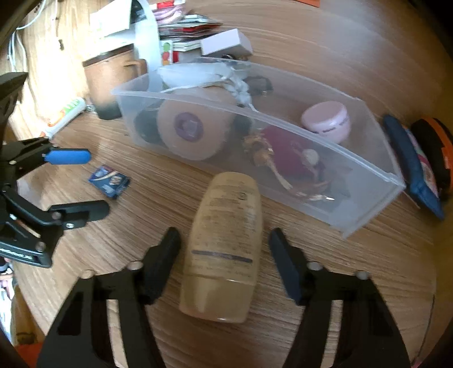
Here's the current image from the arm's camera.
(1) the cream bottle, width
Answer in centimeters.
Solution: around 4.6 centimeters
